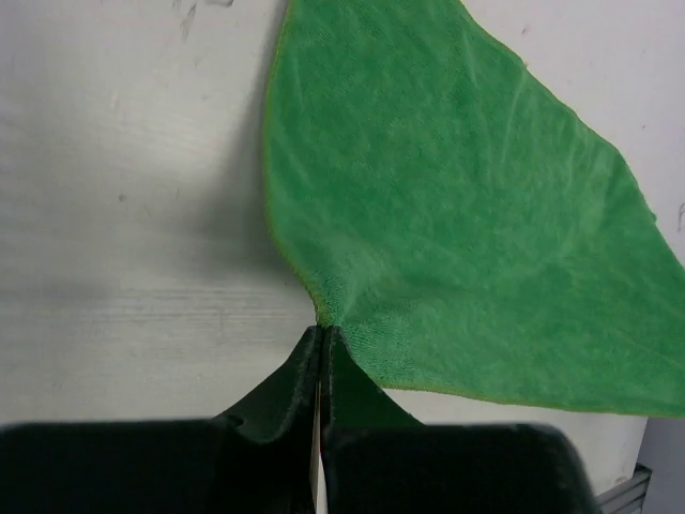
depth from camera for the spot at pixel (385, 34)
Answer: 25.5 cm
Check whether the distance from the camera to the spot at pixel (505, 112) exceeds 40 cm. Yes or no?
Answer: No
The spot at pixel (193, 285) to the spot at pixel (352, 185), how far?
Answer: 10.7 cm
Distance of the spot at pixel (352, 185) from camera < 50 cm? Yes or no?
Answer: Yes
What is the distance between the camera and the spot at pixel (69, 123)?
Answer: 18.1 cm
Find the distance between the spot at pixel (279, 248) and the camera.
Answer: 24.3 cm
